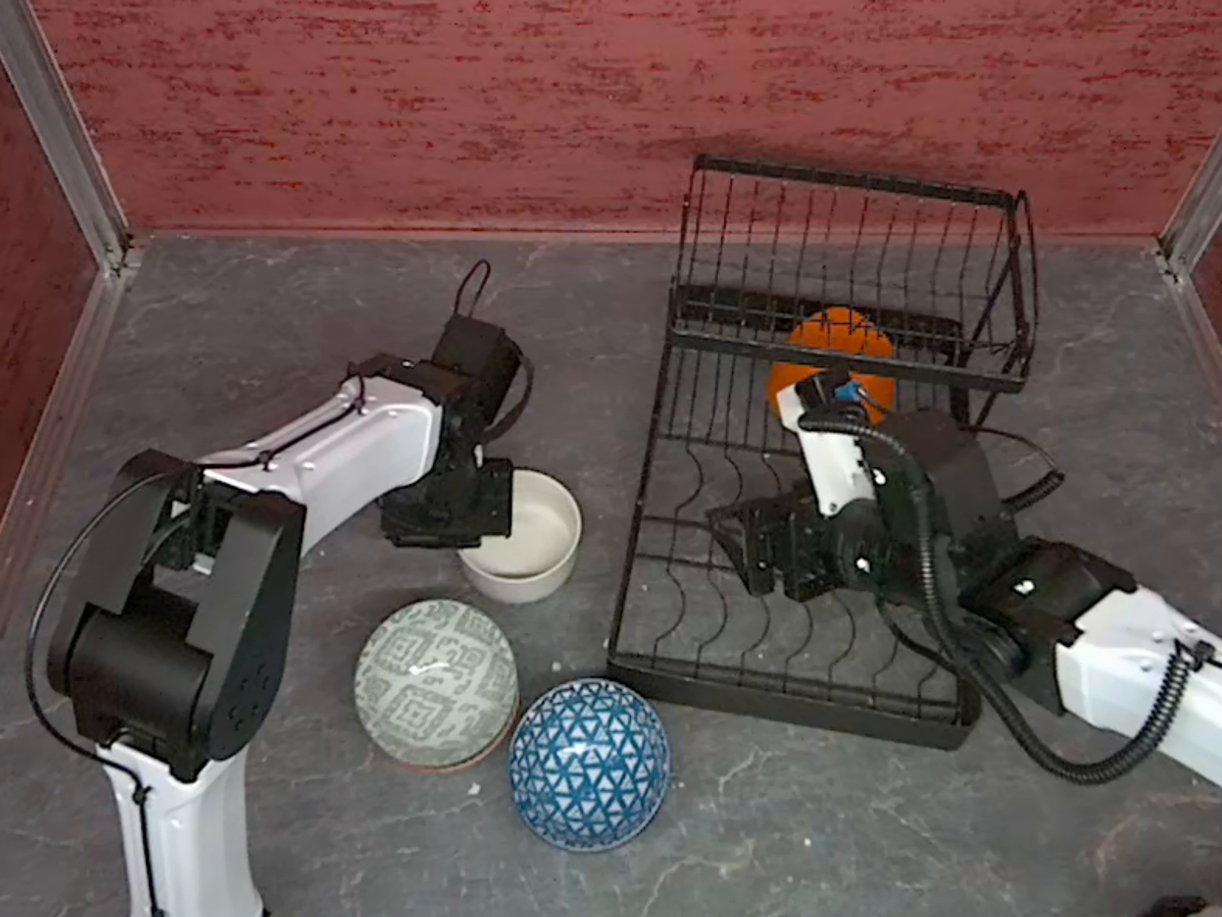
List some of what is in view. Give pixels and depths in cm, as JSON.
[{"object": "green patterned ceramic bowl", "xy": [439, 683], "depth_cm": 87.0}, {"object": "blue patterned ceramic bowl", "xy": [590, 762], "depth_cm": 84.5}]
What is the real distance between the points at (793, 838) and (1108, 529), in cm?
41.8
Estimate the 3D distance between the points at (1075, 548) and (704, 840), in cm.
38.3
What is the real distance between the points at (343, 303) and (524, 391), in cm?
39.3
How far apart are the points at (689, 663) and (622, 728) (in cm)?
9.5
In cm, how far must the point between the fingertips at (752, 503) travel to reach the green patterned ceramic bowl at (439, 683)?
28.0
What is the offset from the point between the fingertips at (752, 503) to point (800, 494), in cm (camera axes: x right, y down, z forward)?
2.2, -1.7, -8.0
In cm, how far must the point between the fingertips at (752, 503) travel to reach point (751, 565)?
9.8
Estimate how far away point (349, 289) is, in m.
1.191
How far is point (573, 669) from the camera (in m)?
0.926
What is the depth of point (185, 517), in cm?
56.4
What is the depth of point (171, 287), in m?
1.201
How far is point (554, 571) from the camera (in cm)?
93.0
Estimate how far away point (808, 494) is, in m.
0.745
